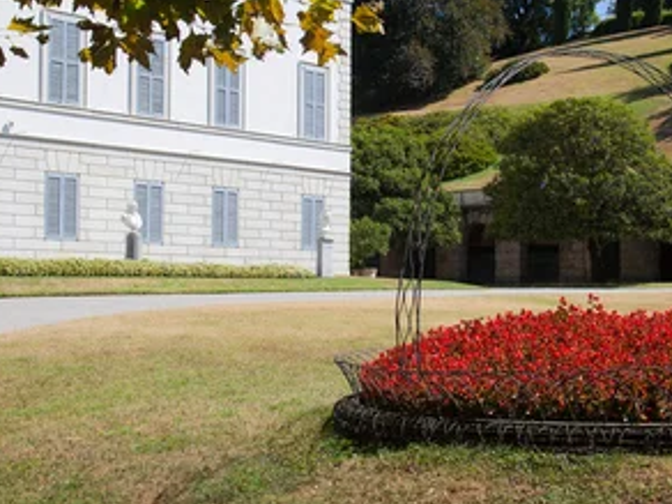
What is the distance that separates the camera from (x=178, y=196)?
93.6 feet

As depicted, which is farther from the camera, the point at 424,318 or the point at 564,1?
the point at 564,1

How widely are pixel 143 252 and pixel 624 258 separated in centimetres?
1835

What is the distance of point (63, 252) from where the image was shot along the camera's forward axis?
1029 inches

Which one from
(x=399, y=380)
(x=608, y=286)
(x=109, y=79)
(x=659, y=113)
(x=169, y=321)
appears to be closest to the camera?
(x=399, y=380)

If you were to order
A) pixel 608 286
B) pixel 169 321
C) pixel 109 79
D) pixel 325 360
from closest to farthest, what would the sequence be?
pixel 325 360 → pixel 169 321 → pixel 109 79 → pixel 608 286

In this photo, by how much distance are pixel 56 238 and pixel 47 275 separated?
10.3 feet

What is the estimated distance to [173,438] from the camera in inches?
314

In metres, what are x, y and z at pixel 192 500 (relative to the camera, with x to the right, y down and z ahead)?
(-0.86, 1.49, 6.61)

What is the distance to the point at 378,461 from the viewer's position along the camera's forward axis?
6.52 metres

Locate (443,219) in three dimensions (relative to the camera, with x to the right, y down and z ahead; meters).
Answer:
(3.92, -1.18, 39.96)

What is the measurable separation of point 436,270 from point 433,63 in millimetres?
16751

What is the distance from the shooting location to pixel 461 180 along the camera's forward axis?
4729cm

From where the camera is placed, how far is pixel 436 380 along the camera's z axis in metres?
6.80

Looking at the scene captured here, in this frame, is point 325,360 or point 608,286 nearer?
point 325,360

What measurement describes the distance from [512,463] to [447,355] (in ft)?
5.00

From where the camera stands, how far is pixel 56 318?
54.9 ft

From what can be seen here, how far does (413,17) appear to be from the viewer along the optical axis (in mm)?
55986

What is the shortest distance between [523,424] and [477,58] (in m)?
53.5

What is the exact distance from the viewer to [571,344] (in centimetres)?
739

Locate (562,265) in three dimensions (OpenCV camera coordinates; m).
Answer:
(8.16, 0.49, 39.31)

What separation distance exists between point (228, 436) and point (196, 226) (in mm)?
21366

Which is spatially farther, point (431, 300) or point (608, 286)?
point (608, 286)
